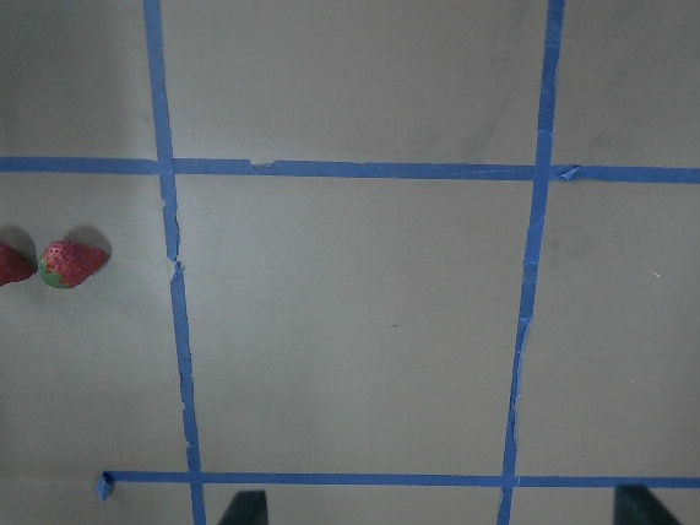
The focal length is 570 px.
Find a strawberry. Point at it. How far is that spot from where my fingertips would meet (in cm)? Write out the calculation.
Where the fingertips would meet: at (437, 501), depth ≈ 16.0 cm
Strawberry: at (69, 263), depth ≈ 35.9 cm
Forward = object depth - fingertip depth = 35.9 - 16.0 = 19.9 cm
Right of the fingertips ≈ -21.8 cm
Down from the fingertips ≈ -7.9 cm
Straight-line distance = sqrt(forward^2 + right^2 + down^2) = sqrt(19.9^2 + (-21.8)^2 + (-7.9)^2) = 30.6 cm
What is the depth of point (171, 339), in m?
0.405
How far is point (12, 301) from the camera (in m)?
0.395
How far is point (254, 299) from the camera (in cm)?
39.6
